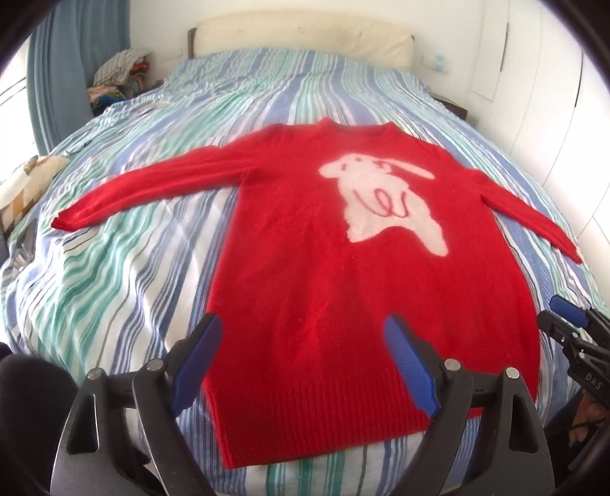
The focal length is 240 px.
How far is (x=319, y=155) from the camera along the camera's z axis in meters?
0.33

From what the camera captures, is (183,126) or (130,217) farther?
(183,126)

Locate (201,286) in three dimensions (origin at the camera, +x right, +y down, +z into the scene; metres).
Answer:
(-0.083, 0.028, 0.179)

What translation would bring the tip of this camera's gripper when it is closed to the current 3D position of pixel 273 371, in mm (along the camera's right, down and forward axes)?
(-19, 42, 6)

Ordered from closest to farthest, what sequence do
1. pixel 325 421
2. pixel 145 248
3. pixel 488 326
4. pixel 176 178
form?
pixel 325 421
pixel 488 326
pixel 145 248
pixel 176 178

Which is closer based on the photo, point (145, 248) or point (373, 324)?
point (373, 324)

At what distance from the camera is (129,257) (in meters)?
0.19

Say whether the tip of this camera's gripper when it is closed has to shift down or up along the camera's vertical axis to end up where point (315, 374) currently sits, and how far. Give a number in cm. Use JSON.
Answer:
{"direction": "down", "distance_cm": 4.5}

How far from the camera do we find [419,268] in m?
0.20

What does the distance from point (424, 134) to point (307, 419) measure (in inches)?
22.62

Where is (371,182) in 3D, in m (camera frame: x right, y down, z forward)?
(0.091, -0.092, 0.290)

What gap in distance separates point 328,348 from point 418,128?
0.56m

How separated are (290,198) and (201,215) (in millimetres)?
100

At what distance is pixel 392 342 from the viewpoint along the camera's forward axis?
0.10 meters

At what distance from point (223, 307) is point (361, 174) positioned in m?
0.25

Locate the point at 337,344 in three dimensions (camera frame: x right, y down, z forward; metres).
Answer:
(0.025, 0.064, 0.152)

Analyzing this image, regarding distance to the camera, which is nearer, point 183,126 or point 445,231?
point 445,231

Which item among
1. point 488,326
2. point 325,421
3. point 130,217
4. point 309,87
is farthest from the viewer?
point 309,87

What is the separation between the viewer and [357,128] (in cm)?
41.9

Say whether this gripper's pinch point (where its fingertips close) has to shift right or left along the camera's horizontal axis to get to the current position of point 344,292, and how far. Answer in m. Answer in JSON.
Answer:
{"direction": "right", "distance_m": 0.033}

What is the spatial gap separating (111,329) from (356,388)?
0.630ft

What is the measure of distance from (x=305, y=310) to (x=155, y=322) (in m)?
0.12

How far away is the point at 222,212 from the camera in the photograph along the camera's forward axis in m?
0.24

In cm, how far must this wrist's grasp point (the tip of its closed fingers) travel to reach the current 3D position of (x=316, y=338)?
3.6

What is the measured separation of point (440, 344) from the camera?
0.15m

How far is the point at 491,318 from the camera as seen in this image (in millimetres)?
162

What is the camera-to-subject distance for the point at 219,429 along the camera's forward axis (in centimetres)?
10.5
